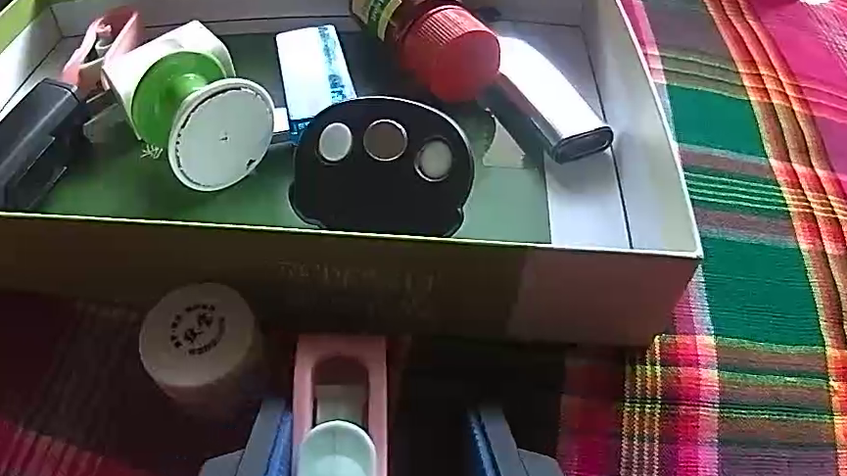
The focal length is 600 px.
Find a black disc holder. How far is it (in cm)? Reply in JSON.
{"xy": [383, 167], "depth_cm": 15.2}
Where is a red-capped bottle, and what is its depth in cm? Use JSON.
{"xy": [427, 30], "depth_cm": 17.6}
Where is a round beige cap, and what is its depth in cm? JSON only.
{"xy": [202, 349], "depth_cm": 12.3}
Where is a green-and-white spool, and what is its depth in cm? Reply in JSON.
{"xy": [192, 109], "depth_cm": 15.0}
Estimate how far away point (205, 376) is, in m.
0.119
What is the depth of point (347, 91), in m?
0.174
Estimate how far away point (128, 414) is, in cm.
13.3
